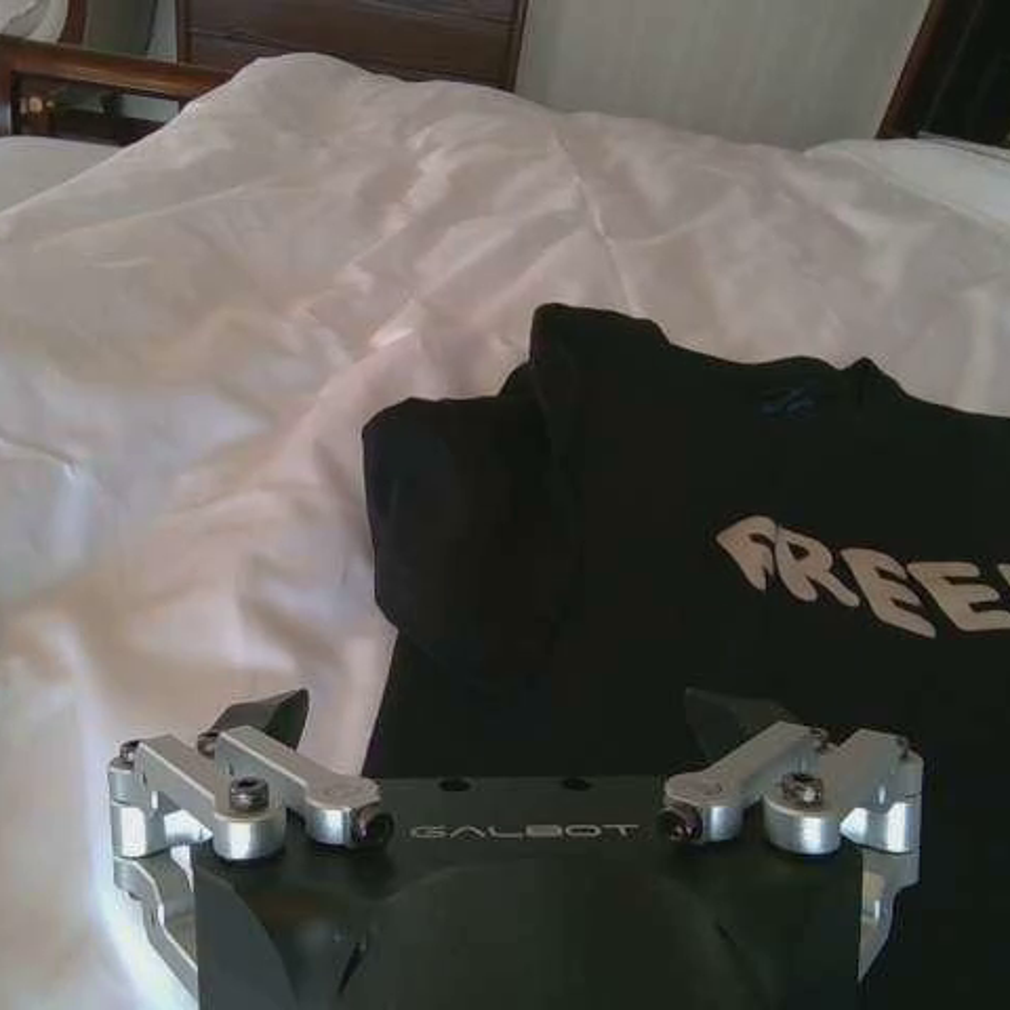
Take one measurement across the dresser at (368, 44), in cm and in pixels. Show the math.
Real size ~ 112.5 cm
Edges: (179, 44), (520, 44)
Size in the image = 520 - 179 = 341 px
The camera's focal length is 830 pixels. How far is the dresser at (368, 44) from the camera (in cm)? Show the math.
Distance from the camera = focal length * real size / size in the image = 830 * 112.5 / 341 = 273.8 cm
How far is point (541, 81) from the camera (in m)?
3.21
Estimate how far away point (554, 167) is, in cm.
98.6
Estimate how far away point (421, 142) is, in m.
1.06
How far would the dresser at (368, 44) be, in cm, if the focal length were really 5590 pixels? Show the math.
Distance from the camera = focal length * real size / size in the image = 5590 * 112.5 / 341 = 1844.2 cm
